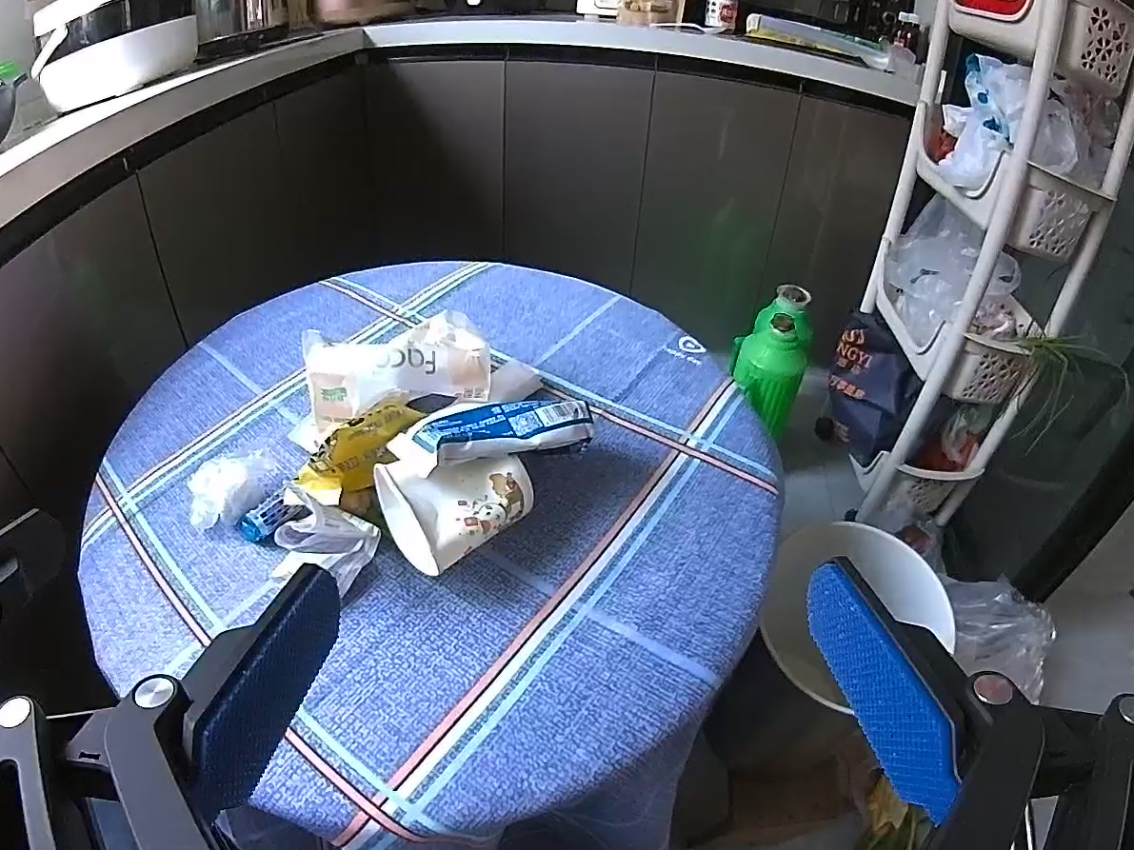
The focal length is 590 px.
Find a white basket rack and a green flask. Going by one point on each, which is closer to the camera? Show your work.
White basket rack: pixel (1024, 200), depth ~ 59.7 cm
Green flask: pixel (771, 357), depth ~ 100.6 cm
Comparison: 59.7 < 100.6
Closer: white basket rack
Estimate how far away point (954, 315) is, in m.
0.796
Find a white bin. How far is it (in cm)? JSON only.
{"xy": [915, 580], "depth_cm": 47.7}
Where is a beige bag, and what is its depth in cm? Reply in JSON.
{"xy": [395, 371], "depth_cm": 36.7}
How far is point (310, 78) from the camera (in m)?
0.886
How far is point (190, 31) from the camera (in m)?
0.671
